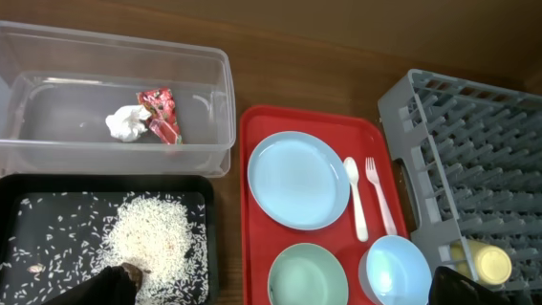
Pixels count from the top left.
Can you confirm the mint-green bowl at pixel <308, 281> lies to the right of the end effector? yes
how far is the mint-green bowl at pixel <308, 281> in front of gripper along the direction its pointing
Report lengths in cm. 28.0 cm
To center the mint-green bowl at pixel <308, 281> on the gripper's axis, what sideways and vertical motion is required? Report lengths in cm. right 3.9 cm; down 28.4 cm
